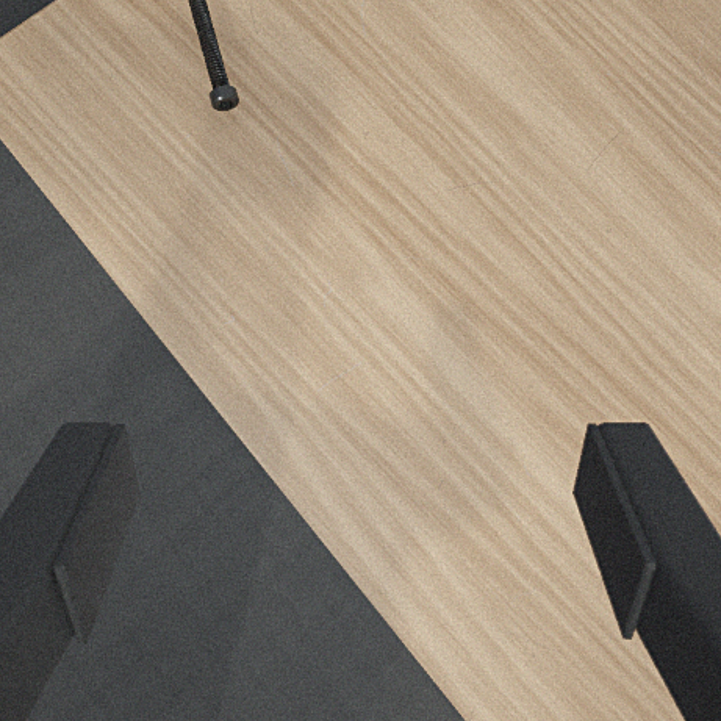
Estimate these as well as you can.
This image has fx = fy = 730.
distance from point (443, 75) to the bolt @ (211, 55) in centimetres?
6.7

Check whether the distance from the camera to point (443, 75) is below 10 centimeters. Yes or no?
No.

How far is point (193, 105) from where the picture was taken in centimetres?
20.3

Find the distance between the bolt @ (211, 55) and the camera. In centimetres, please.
20.0

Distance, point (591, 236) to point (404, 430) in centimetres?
7.9

